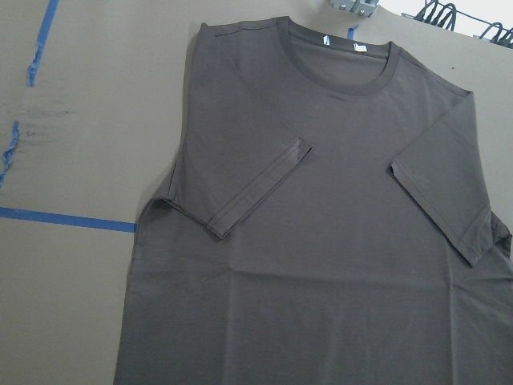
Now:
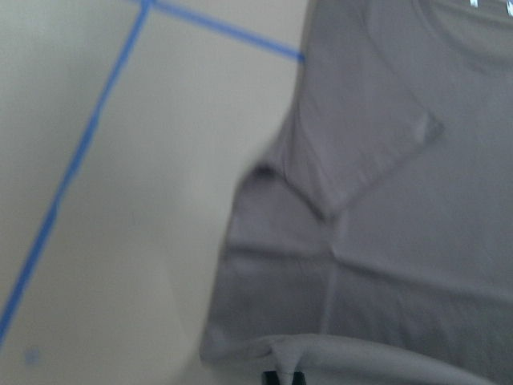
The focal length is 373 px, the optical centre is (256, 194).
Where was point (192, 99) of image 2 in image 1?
[55, 310]
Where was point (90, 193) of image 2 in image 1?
out of view
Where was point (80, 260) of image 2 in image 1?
out of view
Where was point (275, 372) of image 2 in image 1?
moved
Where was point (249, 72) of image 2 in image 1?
[114, 263]
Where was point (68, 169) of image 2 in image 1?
out of view
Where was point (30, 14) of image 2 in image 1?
out of view
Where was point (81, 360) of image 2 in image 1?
out of view
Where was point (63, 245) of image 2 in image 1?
out of view
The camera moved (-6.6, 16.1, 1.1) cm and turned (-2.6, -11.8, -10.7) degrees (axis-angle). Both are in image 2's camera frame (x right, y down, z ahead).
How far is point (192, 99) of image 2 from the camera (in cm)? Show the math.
Same point in image 1: (55, 310)
Lens distortion: small
With the camera's turn undone = (55, 310) rotated by (2.6, 11.8, 10.7) degrees = (132, 254)
Shift in y = 254 - 99 = 155 px
Pixels from centre = 254 - 194 = 60 px
Depth = (focal length * move down - pixels from centre * move ahead) / shift = (373 * 16.1 - 60 * 1.1) / 155 = (6005.3 - 66) / 155 = 5939.3 / 155 = 38.3 cm
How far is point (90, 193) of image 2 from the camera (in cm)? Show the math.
Same point in image 1: out of view, so can't triangulate
Depth by eye: about 34.9 cm
